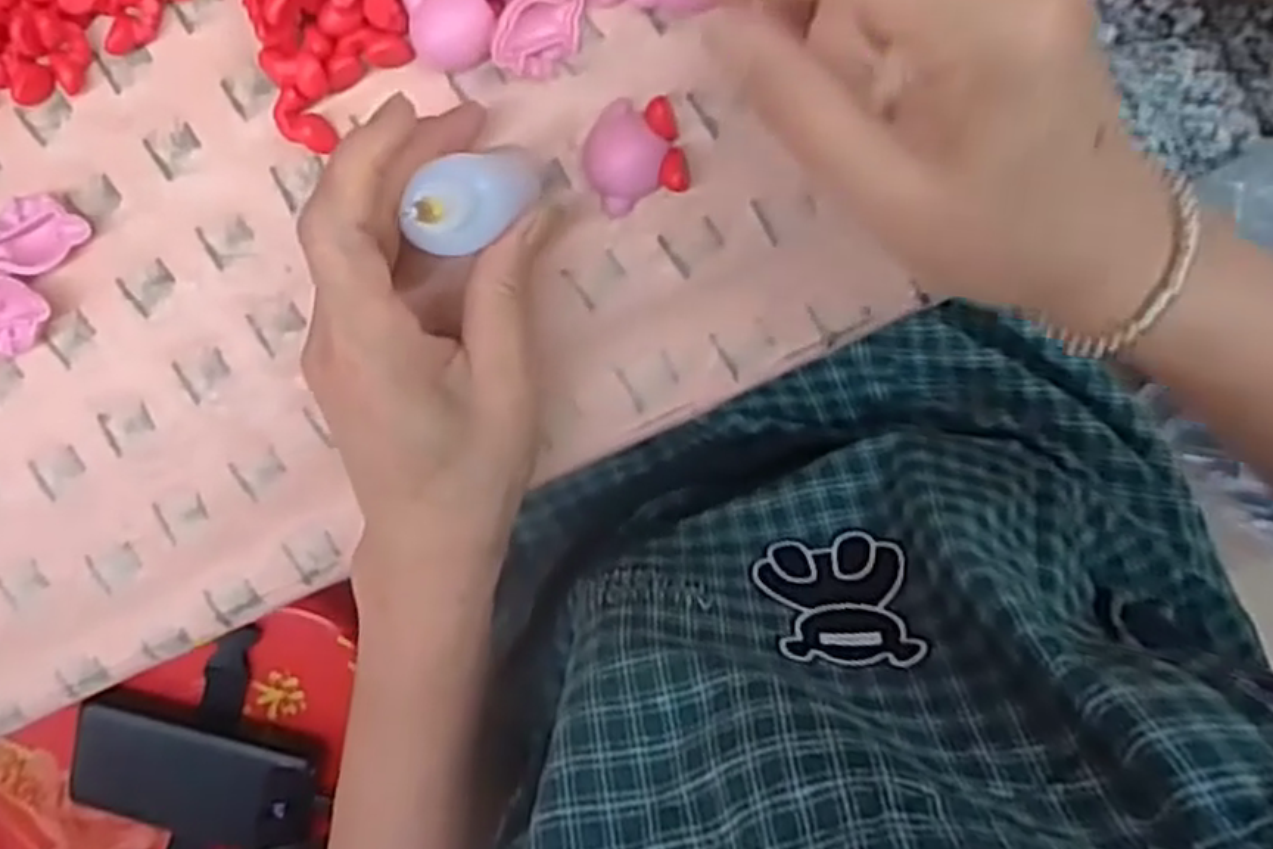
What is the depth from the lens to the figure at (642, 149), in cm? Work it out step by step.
Edges: (614, 102), (640, 202)
Real size parallel to the image plane ≈ 3.5 cm
Size in the image = sqrt((640 - 614)^2 + (202 - 102)^2) = 103 px
Focal length ≈ 1020 px
Depth = focal length * real size / size in the image = 1020 * 3.5 / 103 = 34.7 cm
